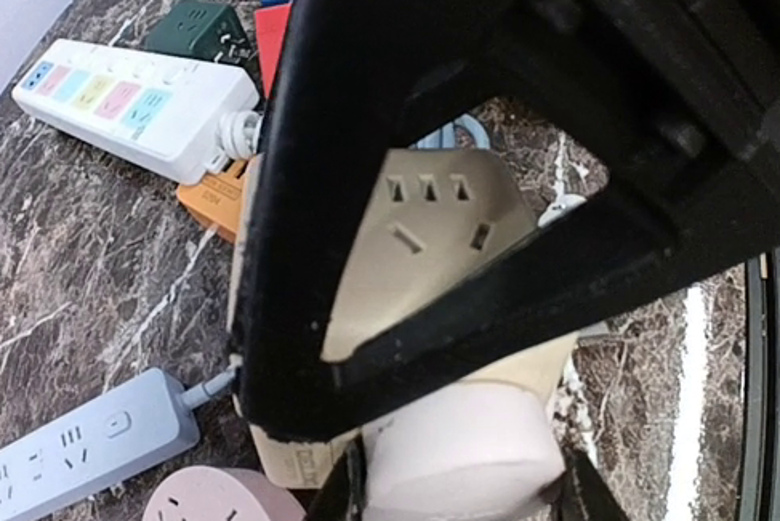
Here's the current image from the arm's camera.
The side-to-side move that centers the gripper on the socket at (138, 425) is 17.1 cm to the left.
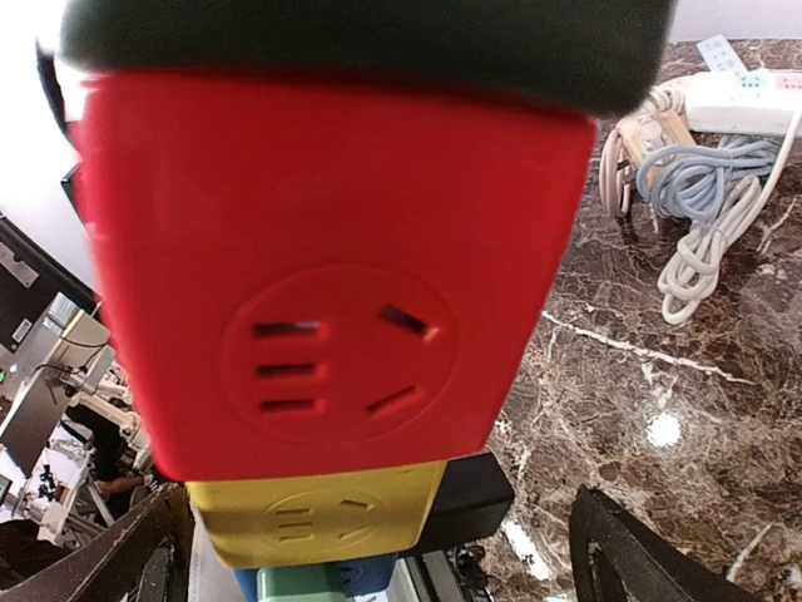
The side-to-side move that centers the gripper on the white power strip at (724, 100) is 27.8 cm to the right.
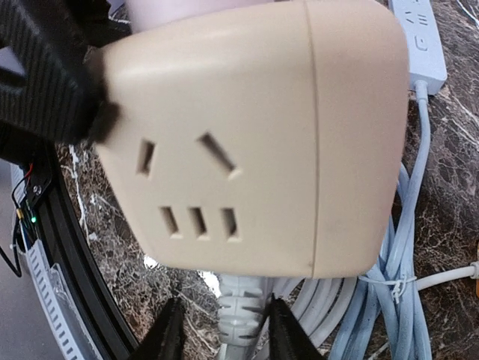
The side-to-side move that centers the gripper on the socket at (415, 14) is 17.1 cm to the right.
